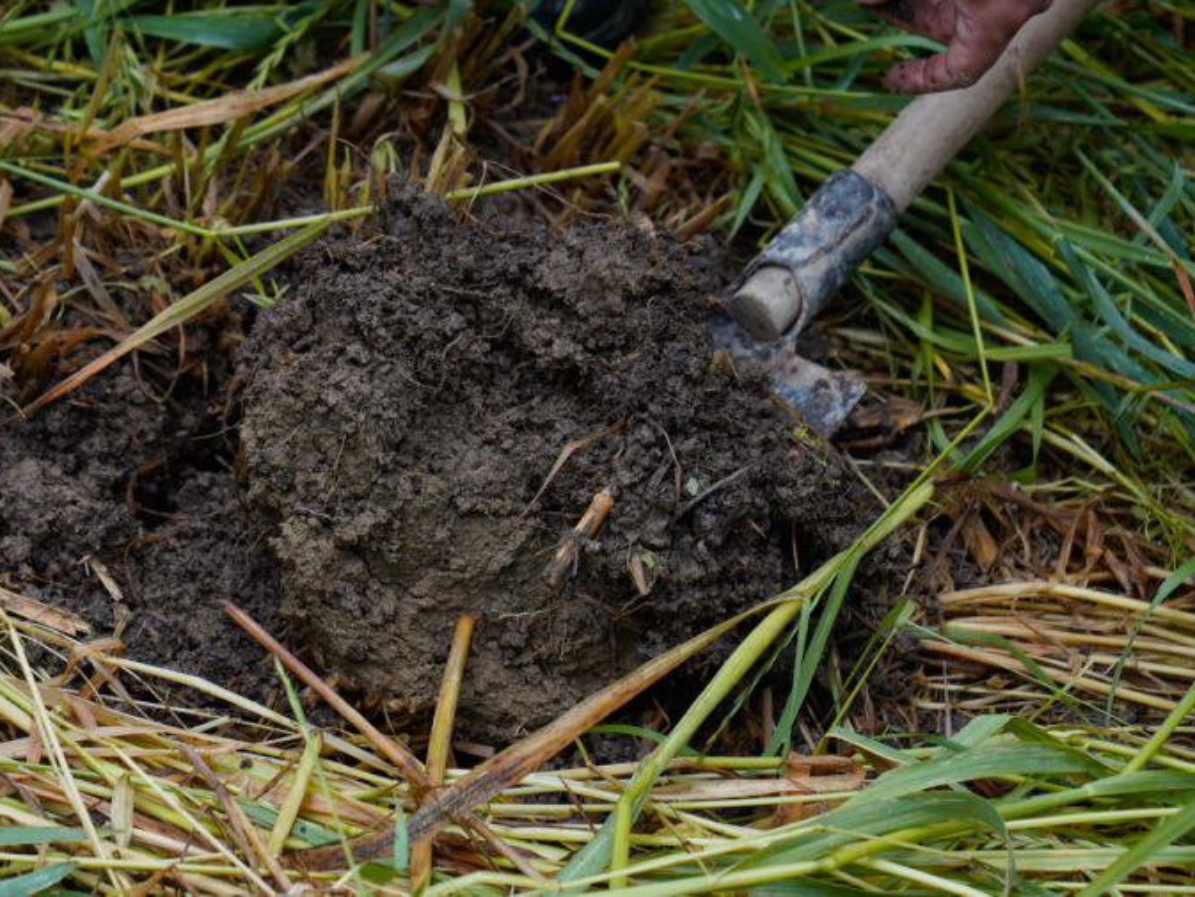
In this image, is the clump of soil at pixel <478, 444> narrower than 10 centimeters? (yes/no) no
